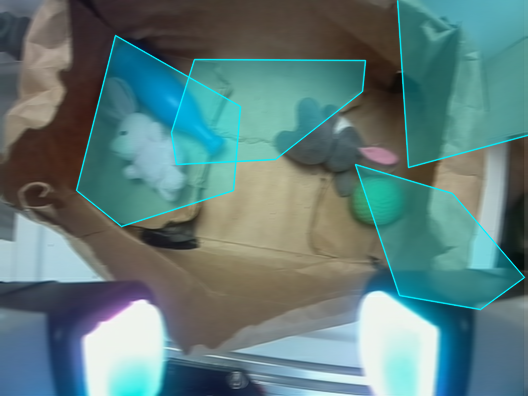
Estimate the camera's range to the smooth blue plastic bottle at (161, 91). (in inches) 8.6 in
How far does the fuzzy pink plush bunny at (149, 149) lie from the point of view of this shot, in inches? 8.5 in
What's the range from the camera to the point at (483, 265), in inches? 9.6 in
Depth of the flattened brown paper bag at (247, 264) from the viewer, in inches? 9.1 in
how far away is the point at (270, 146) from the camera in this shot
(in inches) 9.8 in
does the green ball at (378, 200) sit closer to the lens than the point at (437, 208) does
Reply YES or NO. NO
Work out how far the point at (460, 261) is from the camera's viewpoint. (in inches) 4.7 in
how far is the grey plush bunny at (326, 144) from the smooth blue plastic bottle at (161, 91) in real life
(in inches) 5.5 in
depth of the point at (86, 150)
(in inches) 9.0 in
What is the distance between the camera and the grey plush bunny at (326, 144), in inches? 7.7 in
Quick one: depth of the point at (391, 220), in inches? 8.7 in
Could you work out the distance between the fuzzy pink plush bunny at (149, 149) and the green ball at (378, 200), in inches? 7.3 in
